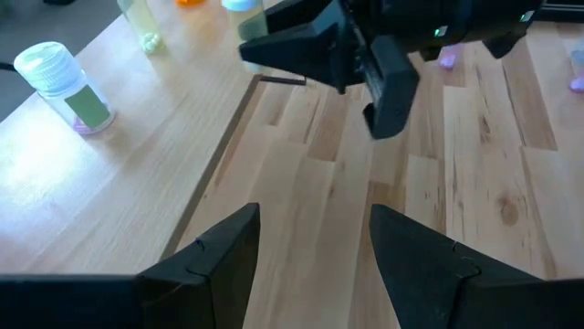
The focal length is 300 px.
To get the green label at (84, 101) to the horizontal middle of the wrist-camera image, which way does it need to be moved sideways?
Right.
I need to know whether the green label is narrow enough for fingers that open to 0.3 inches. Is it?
No.
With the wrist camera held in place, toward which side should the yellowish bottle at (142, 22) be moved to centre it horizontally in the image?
Right.
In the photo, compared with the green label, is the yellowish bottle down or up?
Up.
